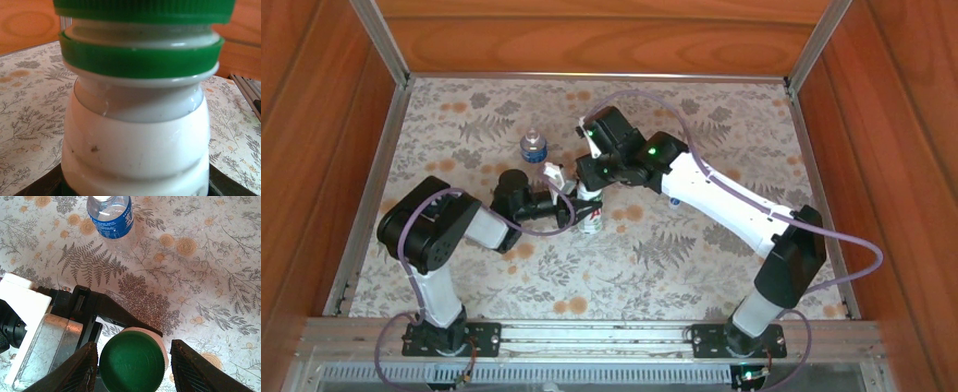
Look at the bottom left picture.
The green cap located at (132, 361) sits 0.7 centimetres from the gripper's fingertips.
